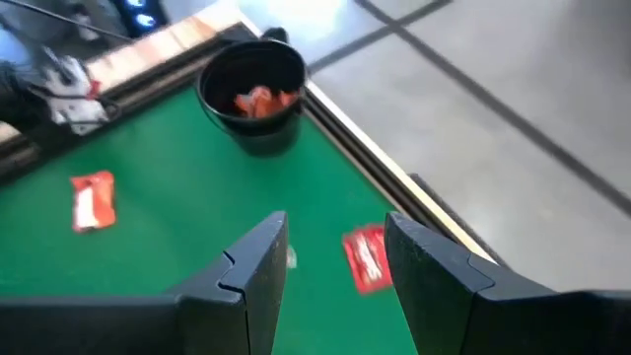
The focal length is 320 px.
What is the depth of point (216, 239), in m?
0.440
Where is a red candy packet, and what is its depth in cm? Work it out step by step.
Position in the image: (365, 247)
Endpoints: (361, 228), (379, 289)
Size in pixels = √((379 − 361)² + (289 − 228)²) = 64 px
Physical size ≈ 8.0 cm
Distance = focal length × physical size ÷ size in pixels = 320 × 8.0 ÷ 64 = 40.0 cm
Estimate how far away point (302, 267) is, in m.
0.416
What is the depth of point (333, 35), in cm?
184.6
